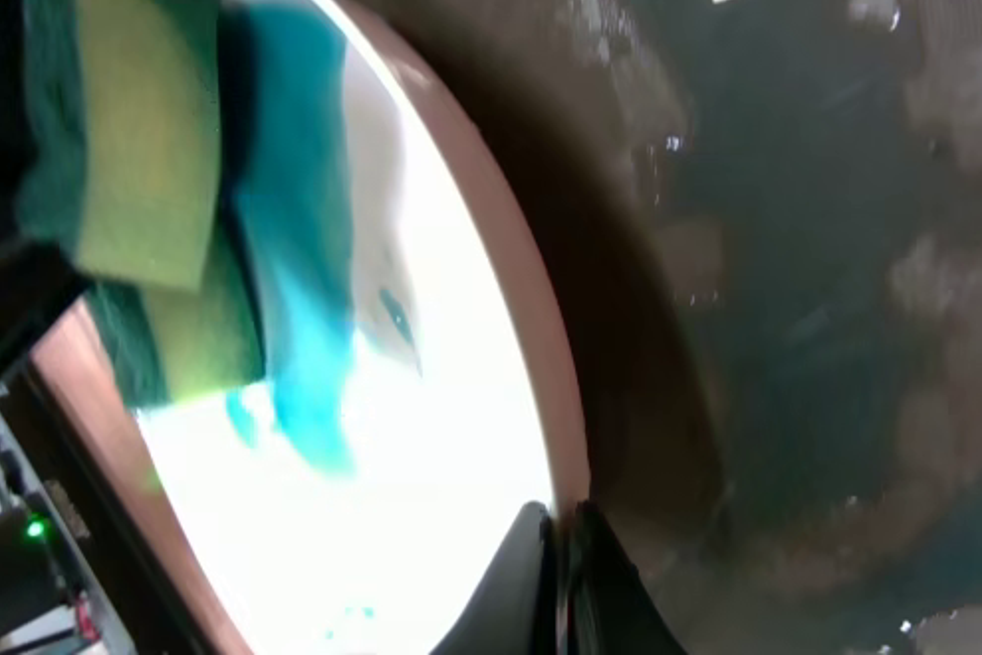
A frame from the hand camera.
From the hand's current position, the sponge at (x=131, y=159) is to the left.
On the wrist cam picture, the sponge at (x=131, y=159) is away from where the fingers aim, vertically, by 4.2 cm up.
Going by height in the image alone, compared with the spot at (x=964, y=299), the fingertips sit lower.
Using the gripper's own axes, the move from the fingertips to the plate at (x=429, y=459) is 2.9 cm left, 2.1 cm down and 4.2 cm forward.
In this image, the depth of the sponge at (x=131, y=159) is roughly 13.1 cm.
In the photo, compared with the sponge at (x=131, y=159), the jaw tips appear lower.
